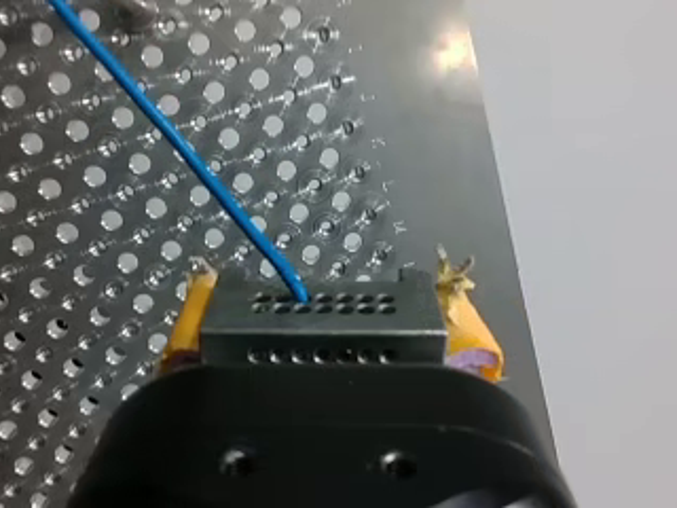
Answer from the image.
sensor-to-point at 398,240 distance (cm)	32.3
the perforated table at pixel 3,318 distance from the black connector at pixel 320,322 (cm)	24.4
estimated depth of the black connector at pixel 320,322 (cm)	10.7
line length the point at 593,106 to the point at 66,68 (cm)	26.1
